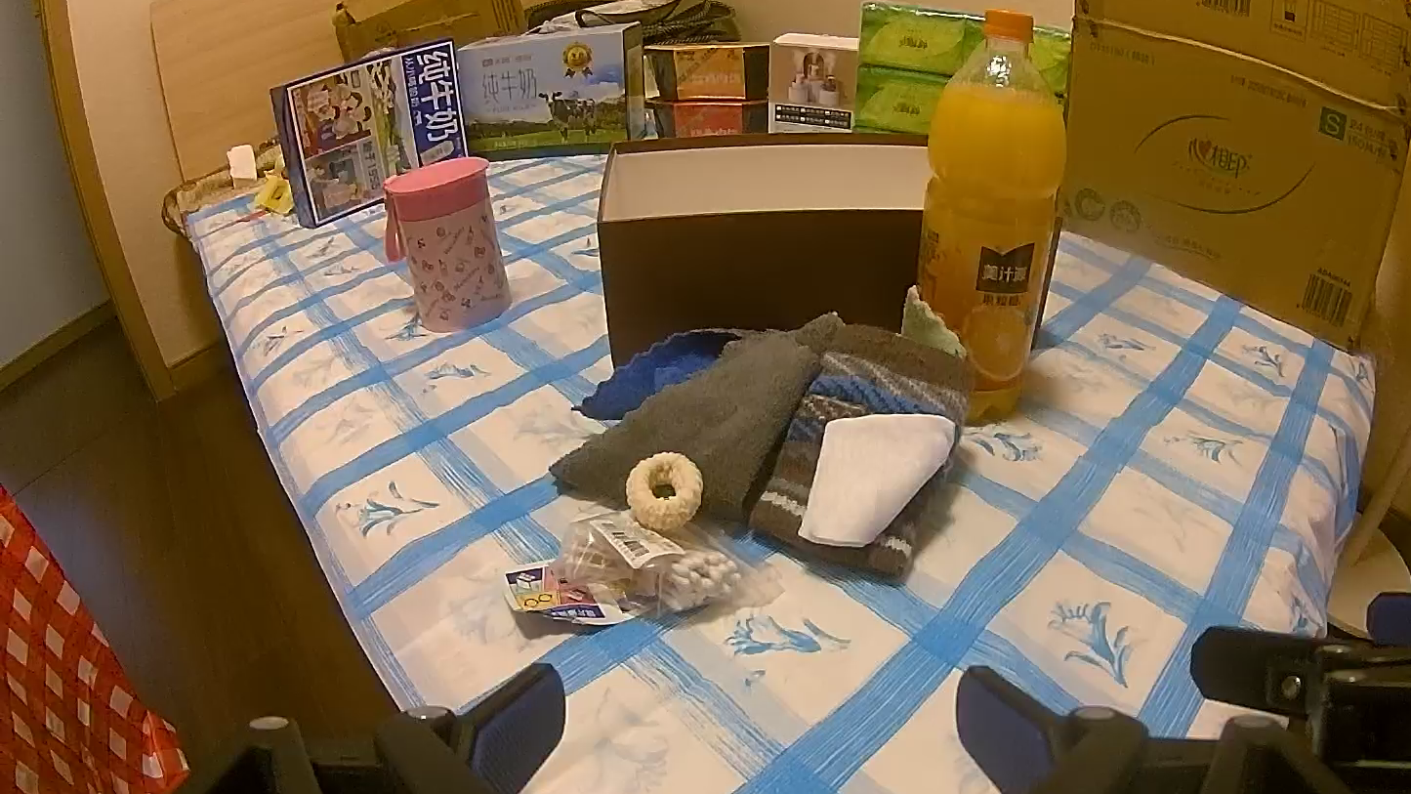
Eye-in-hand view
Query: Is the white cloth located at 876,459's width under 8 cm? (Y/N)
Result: Y
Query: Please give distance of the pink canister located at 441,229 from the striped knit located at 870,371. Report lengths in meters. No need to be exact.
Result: 0.38 m
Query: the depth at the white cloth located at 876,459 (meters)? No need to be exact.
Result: 0.37 m
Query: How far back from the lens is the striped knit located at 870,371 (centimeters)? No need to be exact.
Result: 41 cm
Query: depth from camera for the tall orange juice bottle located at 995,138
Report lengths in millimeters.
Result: 376 mm
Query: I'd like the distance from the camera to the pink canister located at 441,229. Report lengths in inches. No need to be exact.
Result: 21 in
